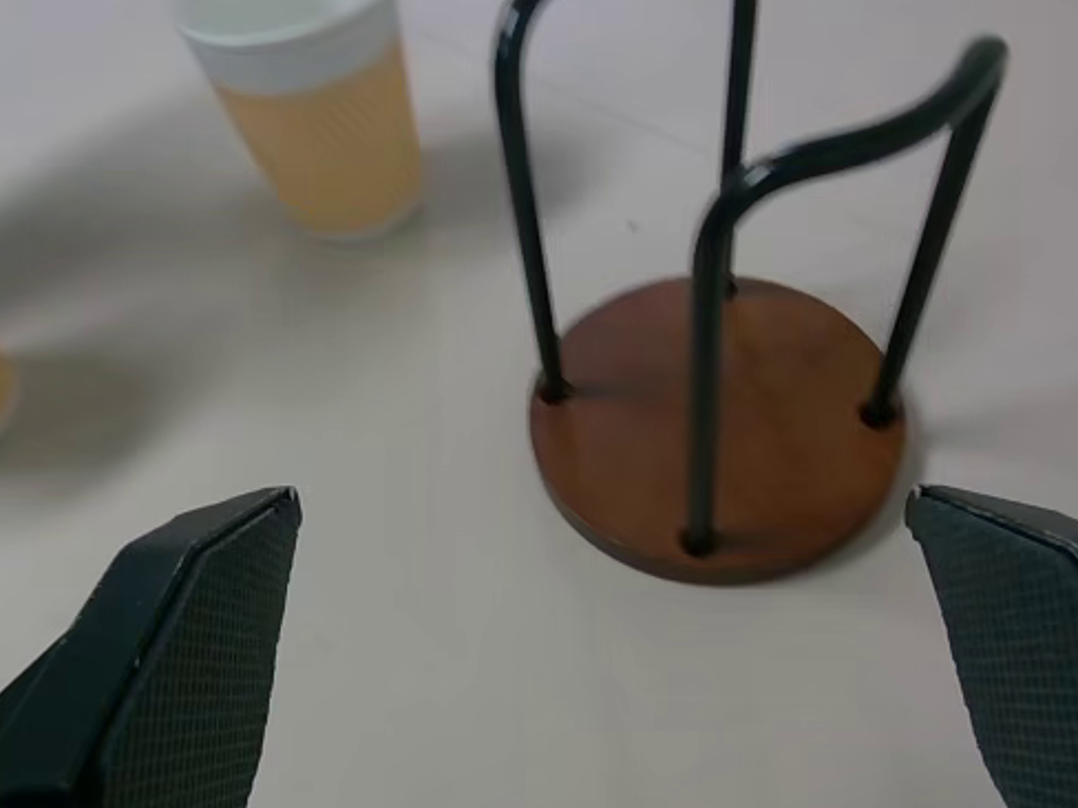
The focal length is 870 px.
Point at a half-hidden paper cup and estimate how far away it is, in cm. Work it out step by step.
Position in the image: (352, 142)
Opposite edges: (222, 99), (404, 75)
Apparent size = √((404 − 222)² + (99 − 75)²) = 184 px
Actual size ≈ 5.9 cm
Depth = focal length × actual size ÷ apparent size = 870 × 5.9 ÷ 184 = 27.9 cm
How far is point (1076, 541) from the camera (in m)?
0.077
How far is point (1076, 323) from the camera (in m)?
0.254
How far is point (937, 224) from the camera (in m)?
0.186
